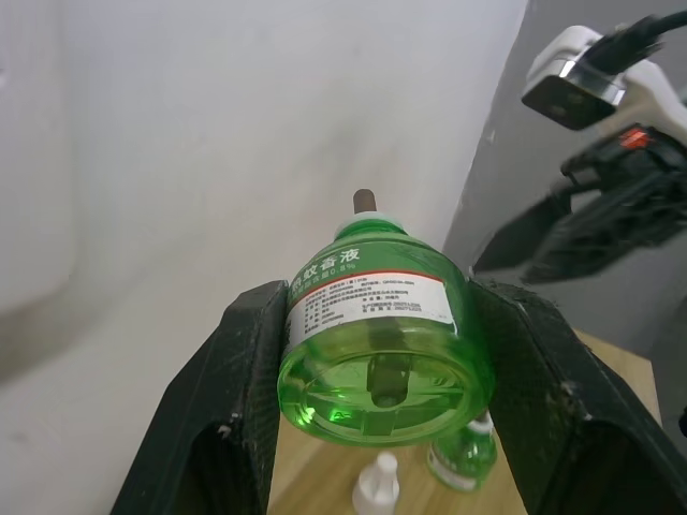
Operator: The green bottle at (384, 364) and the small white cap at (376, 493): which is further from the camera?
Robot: small white cap
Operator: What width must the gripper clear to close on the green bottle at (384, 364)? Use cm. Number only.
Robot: 4.6
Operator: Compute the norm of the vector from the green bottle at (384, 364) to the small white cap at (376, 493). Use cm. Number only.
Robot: 22.6
